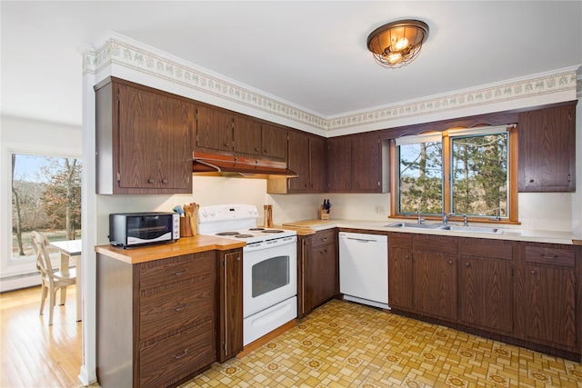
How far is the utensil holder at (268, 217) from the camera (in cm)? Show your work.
Endpoints: (268, 204), (268, 228)
Physical span ≈ 28.0 cm
Span in the image = 228 - 204 = 24 px
Focal length ≈ 300 px
Distance from the camera = focal length · physical span / span in the image = 300 · 28.0 / 24 = 350.0 cm
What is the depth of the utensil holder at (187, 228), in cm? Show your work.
Endpoints: (188, 216), (188, 237)
Physical span ≈ 18.7 cm
Span in the image = 237 - 216 = 21 px
Distance from the camera = focal length · physical span / span in the image = 300 · 18.7 / 21 = 267.1 cm
